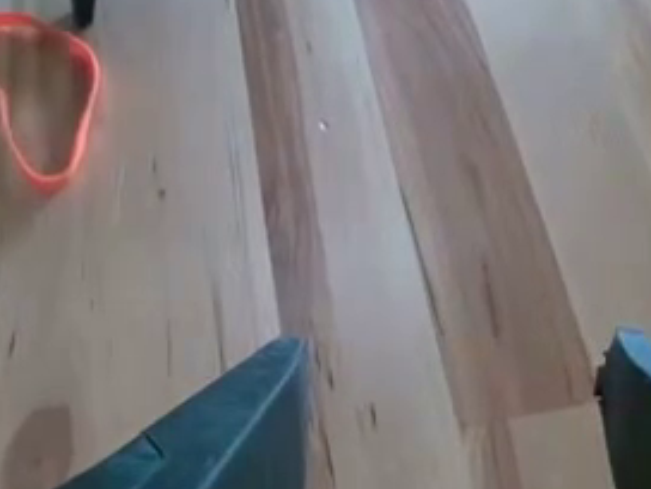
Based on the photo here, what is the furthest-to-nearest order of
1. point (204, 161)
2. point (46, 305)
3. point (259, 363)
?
point (204, 161) → point (46, 305) → point (259, 363)

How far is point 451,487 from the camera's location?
203 millimetres

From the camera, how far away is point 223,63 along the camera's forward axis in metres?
0.275

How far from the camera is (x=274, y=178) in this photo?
9.88 inches

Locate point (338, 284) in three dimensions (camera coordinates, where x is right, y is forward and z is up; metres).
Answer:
(0.005, 0.232, -0.012)

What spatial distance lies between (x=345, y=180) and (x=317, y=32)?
6.7 centimetres

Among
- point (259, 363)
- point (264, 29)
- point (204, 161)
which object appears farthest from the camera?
point (264, 29)

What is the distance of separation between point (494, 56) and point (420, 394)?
0.439 feet

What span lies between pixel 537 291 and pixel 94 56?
0.170 m

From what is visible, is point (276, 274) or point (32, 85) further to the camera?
point (32, 85)

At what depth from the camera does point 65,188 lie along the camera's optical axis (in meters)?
0.247

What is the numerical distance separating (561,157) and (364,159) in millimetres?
67

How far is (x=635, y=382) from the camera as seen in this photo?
8.9 centimetres

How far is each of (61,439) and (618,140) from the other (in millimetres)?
200

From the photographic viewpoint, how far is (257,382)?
8.7cm

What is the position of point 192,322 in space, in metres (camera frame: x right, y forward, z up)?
(-0.037, 0.225, -0.022)

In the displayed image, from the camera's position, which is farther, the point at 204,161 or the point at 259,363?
the point at 204,161

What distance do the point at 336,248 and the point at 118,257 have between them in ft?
0.212

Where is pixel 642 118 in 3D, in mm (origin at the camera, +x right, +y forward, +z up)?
(114, 269, 45)

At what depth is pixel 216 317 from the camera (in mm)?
226

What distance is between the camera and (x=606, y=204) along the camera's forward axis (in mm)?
249

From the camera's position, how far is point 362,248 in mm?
239

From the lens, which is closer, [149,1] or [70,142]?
[70,142]
